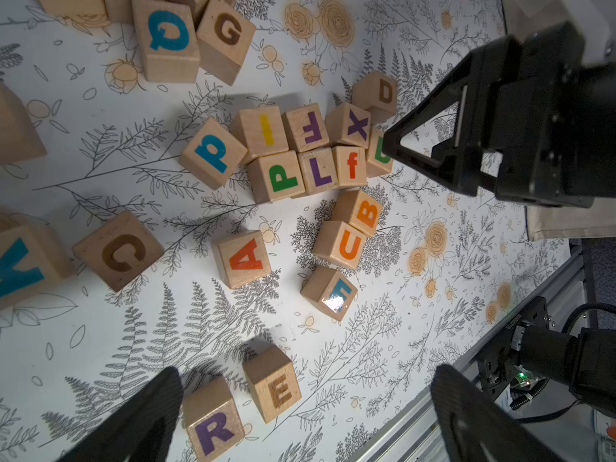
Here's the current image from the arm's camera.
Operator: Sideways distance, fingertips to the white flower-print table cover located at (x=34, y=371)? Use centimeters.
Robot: left by 14.8 cm
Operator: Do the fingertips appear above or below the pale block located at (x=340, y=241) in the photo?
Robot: below
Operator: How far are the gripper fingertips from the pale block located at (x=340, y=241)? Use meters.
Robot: roughly 0.122 m
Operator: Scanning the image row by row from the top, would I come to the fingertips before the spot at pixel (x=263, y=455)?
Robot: yes
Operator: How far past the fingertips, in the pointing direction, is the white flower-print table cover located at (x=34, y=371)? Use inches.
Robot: roughly 1.3 in
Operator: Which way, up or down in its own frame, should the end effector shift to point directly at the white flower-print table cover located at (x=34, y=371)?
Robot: down
